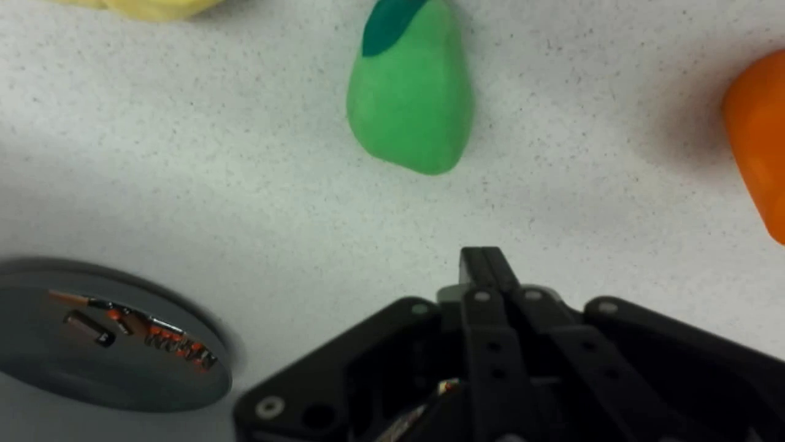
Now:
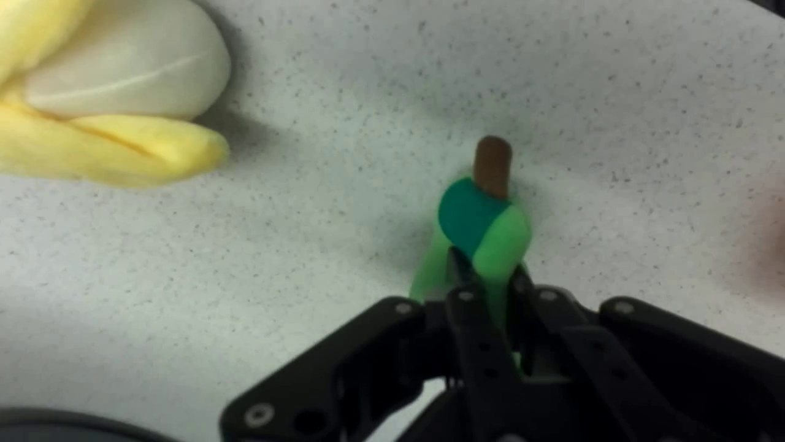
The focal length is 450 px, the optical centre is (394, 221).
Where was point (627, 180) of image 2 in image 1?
[559, 48]
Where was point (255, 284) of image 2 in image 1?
[246, 139]
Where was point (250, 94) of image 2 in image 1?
out of view
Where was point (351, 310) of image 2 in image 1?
[329, 168]
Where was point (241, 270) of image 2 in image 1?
[235, 124]
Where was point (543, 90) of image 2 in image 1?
out of view
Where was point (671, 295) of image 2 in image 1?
[596, 162]
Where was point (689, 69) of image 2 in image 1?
out of view
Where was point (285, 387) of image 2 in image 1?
on the gripper
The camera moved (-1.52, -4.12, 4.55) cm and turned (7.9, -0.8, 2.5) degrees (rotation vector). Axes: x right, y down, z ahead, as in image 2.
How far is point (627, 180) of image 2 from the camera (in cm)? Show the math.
In image 1: (559, 48)
Lens distortion: small
Without the rotation = (559, 48) rotated by (-7.9, 0.8, -2.5) degrees = (553, 109)
Shift in x = 553 - 627 = -74 px
Pixels from centre = 553 - 394 = 159 px
Depth = (focal length * move right - pixels from centre * move ahead) / shift = (450 * (-1.52) - 159 * 4.55) / (-74) = (-684 - 723.45) / (-74) = -1407.45 / (-74) = 19.0 cm
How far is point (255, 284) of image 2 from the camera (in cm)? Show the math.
In image 1: (246, 139)
Lens distortion: small
Without the rotation = (246, 139) rotated by (-7.9, 0.8, -2.5) degrees = (253, 208)
Shift in y = 208 - 284 = -76 px
Pixels from centre = 208 - 221 = -13 px
Depth = (focal length * move down - pixels from centre * move ahead) / shift = (450 * (-4.12) - (-13) * 4.55) / (-76) = (-1854 - (-59.15)) / (-76) = -1794.85 / (-76) = 23.6 cm
